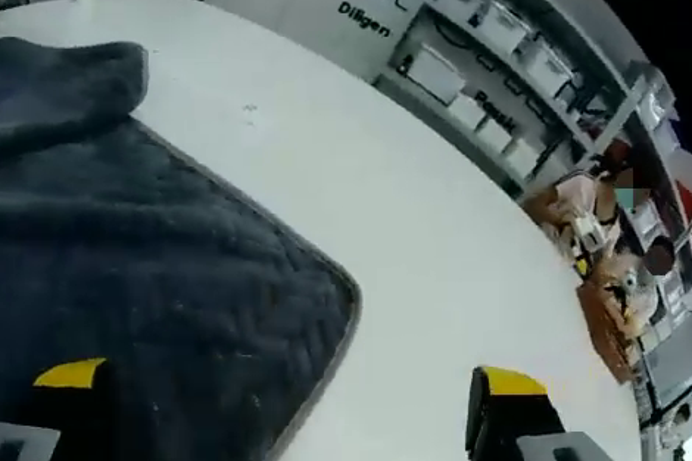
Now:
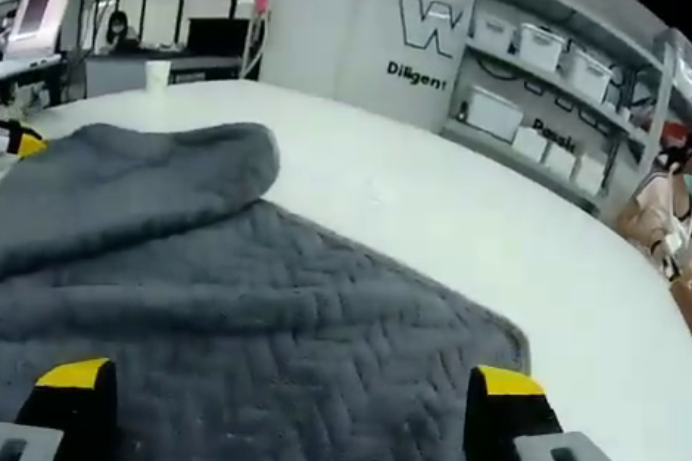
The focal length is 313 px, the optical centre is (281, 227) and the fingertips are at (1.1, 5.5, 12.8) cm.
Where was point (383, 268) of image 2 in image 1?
[221, 195]
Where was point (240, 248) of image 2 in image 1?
[91, 161]
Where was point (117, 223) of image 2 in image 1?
out of view
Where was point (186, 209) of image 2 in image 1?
[53, 122]
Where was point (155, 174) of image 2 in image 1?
[38, 87]
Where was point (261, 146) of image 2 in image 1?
[133, 66]
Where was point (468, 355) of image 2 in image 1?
[285, 295]
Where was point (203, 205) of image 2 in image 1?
[69, 118]
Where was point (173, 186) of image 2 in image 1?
[49, 99]
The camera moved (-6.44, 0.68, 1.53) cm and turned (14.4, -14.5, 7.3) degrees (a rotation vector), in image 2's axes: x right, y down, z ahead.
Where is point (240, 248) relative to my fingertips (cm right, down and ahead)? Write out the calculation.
Same point in image 1: (91, 161)
Lens distortion: too large to triangulate
Depth by eye: about 23.7 cm
Right of the camera = (x - centre x) * depth / focal length = (240 - 281) * 23.7 / 313 = -3.1 cm
Down from the camera = (y - centre y) * depth / focal length = (248 - 227) * 23.7 / 313 = 1.6 cm
Offset = (right, down, depth) - fingertips = (-3.1, 1.6, 23.7) - (1.1, 5.5, 12.8) = (-4.2, -3.9, 10.9) cm
Between the fingers? no
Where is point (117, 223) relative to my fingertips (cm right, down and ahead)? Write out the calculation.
Same point in image 1: out of view, so can't triangulate
Depth by eye: about 22.0 cm
Right of the camera: about -12.8 cm
Down from the camera: about -0.3 cm
Offset = (right, down, depth) - fingertips = (-12.8, -0.3, 22.0) - (1.1, 5.5, 12.8) = (-13.9, -5.8, 9.2) cm
Between the fingers? no
